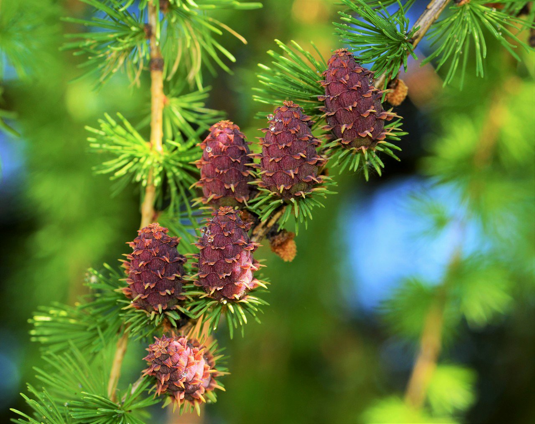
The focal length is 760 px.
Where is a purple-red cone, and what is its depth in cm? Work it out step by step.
Pixel: (353, 103)
Edges: (336, 51), (367, 147)
Apparent size = √((367 - 336)² + (147 - 51)²) = 101 px
Actual size ≈ 3.1 cm
Distance = focal length × actual size / apparent size = 760 × 3.1 / 101 = 23.3 cm
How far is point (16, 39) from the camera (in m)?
0.332
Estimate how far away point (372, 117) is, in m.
0.232
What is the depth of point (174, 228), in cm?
28.7
